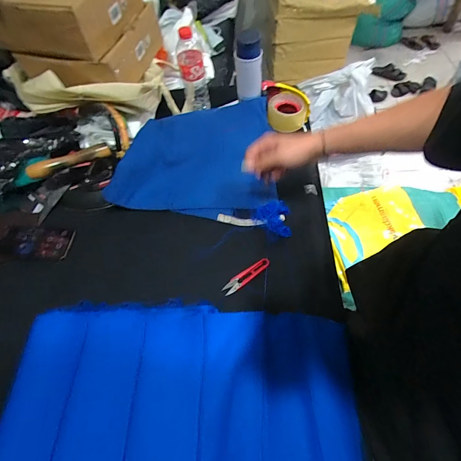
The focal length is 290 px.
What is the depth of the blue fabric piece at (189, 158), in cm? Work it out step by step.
Endpoints: (119, 161), (270, 130)
Actual size ≈ 38.2 cm
Apparent size = √((270 − 119)² + (161 − 130)²) = 154 px
Depth = focal length × actual size ÷ apparent size = 290 × 38.2 ÷ 154 = 71.9 cm
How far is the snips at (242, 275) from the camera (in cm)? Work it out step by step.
Endpoints: (222, 292), (268, 259)
Actual size ≈ 10.9 cm
Apparent size = √((268 − 222)² + (292 − 259)²) = 57 px
Depth = focal length × actual size ÷ apparent size = 290 × 10.9 ÷ 57 = 55.5 cm
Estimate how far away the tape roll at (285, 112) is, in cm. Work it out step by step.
Endpoints: (286, 91), (286, 133)
Actual size ≈ 11.4 cm
Apparent size = 133 − 91 = 42 px
Depth = focal length × actual size ÷ apparent size = 290 × 11.4 ÷ 42 = 78.7 cm
